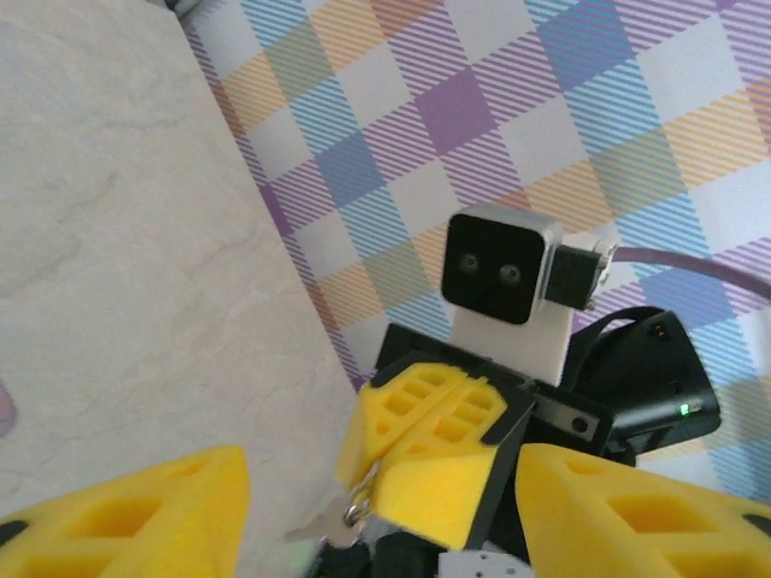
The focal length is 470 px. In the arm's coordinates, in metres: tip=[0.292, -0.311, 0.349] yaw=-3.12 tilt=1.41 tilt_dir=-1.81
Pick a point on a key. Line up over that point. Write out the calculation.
Key: at (341, 523)
Where the gripper would land: left of the picture
Error right in the picture: about 0.035 m
Error up in the picture: about 0.007 m
Picture right, in the arm's axes = (cos(yaw), sin(yaw)) = (cos(-3.12), sin(-3.12)) = (-1.000, -0.022)
Picture up, in the arm's axes = (-sin(yaw), cos(yaw)) = (0.022, -1.000)
Move = error right * picture right + error up * picture up = 0.035 * (-1.000, -0.022) + 0.007 * (0.022, -1.000) = (-0.035, -0.008) m
New position = tip + move = (0.292, -0.311) + (-0.035, -0.008) = (0.257, -0.319) m
Distance to move = sqrt((-0.035)^2 + (-0.008)^2) = 0.036 m
Already lined up (within 0.02 m)? 0.036 >= 0.02, so no
